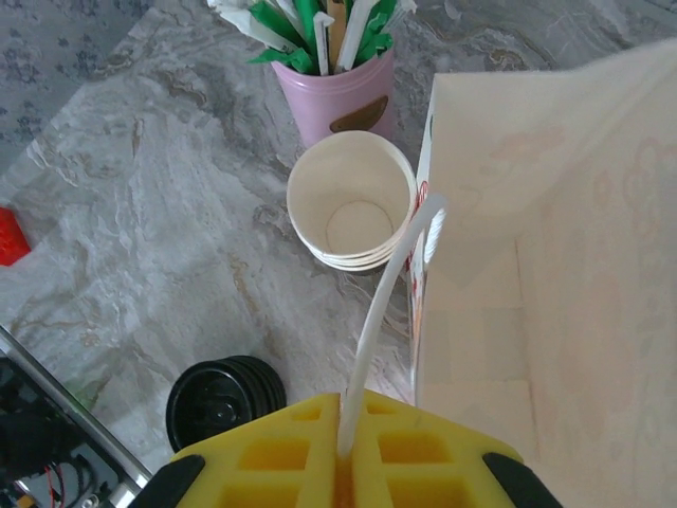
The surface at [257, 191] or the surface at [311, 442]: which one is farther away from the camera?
surface at [257, 191]
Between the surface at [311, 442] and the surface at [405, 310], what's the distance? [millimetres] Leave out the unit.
352
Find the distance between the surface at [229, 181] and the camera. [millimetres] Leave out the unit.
467
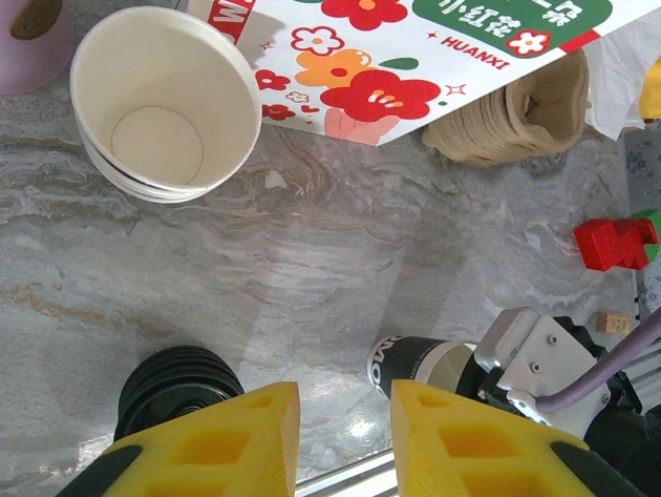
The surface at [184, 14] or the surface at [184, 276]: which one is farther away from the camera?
surface at [184, 276]
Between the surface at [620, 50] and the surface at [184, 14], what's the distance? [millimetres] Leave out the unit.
618
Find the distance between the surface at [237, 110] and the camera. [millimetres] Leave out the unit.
239
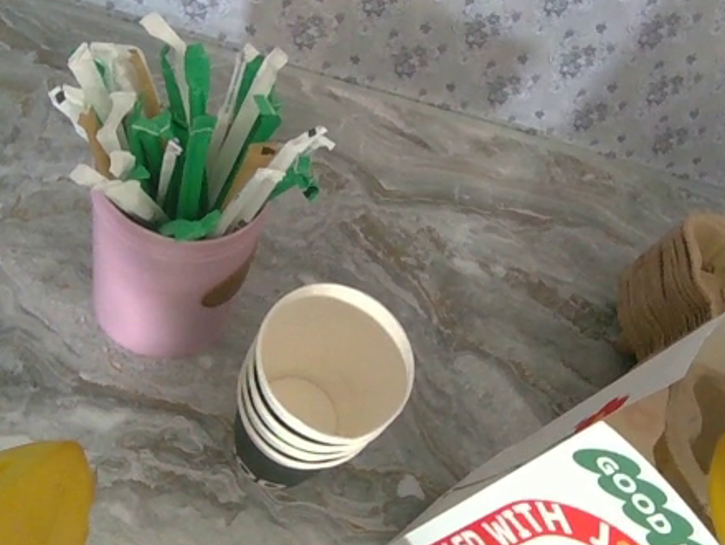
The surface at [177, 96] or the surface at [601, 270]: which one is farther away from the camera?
surface at [601, 270]
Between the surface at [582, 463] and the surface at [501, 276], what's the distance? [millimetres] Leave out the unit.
356
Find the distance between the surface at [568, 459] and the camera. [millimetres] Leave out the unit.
290
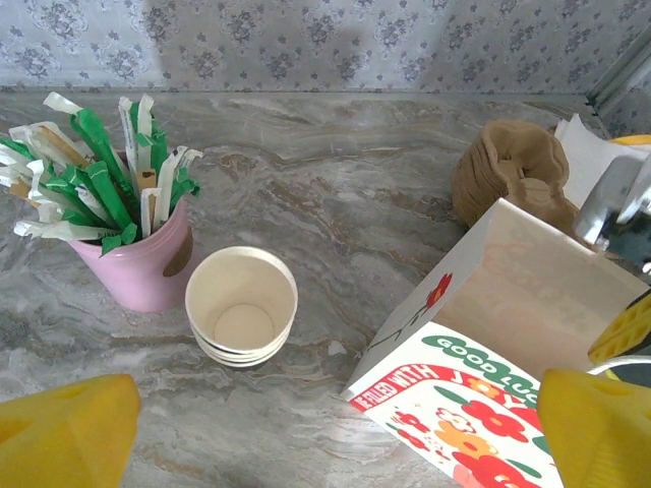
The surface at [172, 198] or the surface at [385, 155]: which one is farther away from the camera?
surface at [385, 155]
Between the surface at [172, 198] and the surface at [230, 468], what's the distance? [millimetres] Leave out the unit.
272
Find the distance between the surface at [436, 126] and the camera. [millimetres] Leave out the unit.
678
